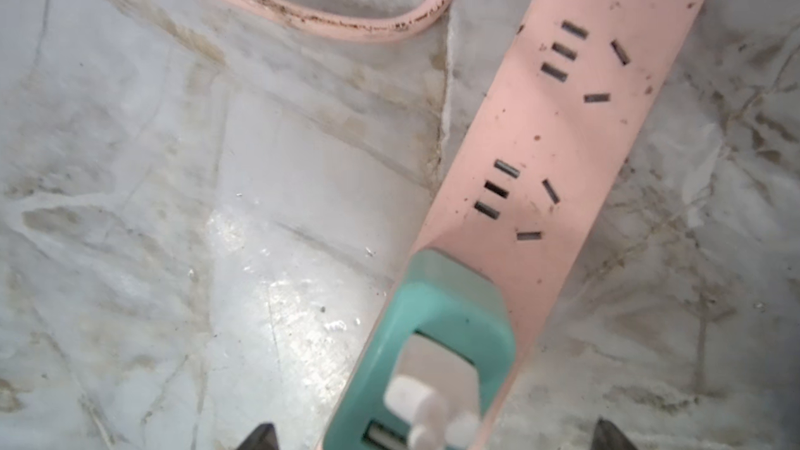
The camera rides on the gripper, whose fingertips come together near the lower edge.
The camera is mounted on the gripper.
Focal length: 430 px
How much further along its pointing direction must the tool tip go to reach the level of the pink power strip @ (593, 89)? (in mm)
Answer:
61
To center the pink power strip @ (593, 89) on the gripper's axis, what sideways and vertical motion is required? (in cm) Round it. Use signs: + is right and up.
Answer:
+4, +6
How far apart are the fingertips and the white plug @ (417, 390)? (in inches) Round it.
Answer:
1
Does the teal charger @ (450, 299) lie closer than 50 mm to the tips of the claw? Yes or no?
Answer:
yes
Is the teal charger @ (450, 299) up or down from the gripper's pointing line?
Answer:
up
